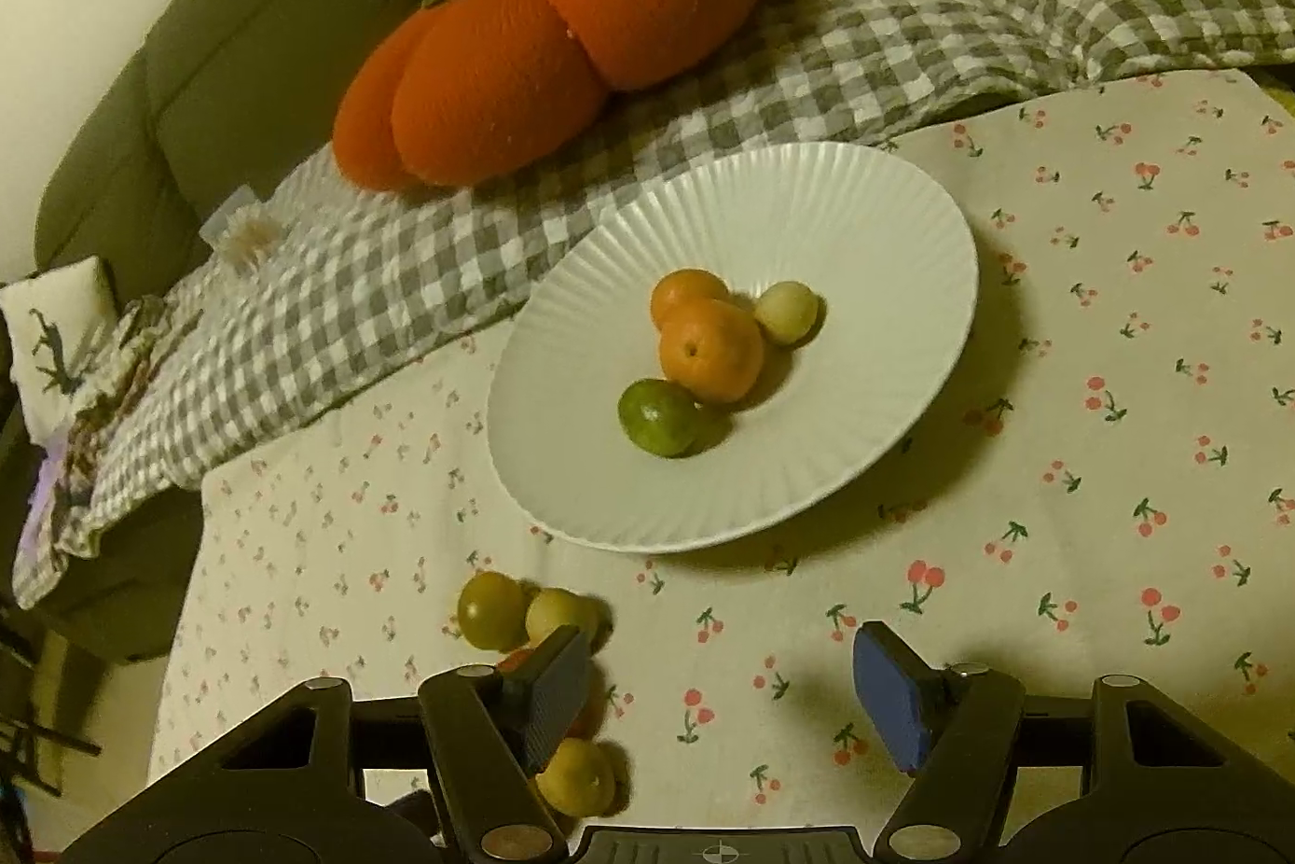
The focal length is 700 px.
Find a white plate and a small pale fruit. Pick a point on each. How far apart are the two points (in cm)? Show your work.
White plate: at (853, 224), depth ≈ 28.3 cm
Small pale fruit: at (786, 308), depth ≈ 27.6 cm
Offset in the image plane ≈ 5.0 cm
Depth offset = 28.3 − 27.6 = 0.7 cm
Distance = √(offset in the image plane² + depth offset²) = √(5.0² + 0.7²) = 5.0 cm
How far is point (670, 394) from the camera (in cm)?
26.0
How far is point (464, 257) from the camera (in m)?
0.390
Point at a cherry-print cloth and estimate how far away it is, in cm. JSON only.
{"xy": [1190, 460], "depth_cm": 19.3}
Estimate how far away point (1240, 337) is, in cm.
20.2
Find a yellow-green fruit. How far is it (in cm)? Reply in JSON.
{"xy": [490, 607], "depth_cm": 26.3}
